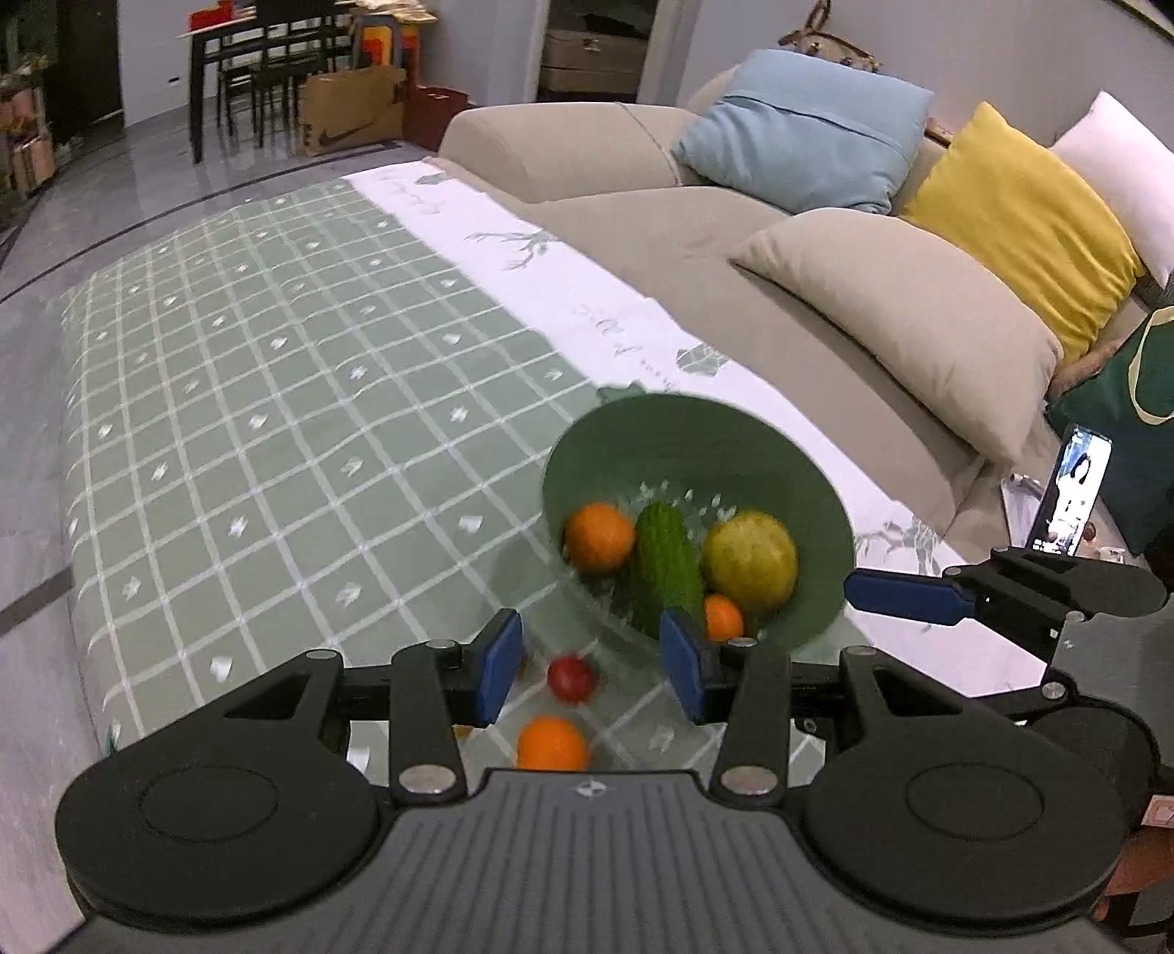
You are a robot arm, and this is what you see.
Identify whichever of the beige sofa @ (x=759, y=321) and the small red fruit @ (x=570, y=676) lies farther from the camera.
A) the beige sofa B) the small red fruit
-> A) the beige sofa
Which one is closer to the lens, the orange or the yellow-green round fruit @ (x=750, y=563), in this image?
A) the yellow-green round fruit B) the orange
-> B) the orange
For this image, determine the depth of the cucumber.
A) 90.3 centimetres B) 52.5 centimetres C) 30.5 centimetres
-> C) 30.5 centimetres
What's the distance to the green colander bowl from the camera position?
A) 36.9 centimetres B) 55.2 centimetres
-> A) 36.9 centimetres
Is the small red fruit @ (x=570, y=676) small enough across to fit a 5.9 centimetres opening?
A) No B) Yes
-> B) Yes
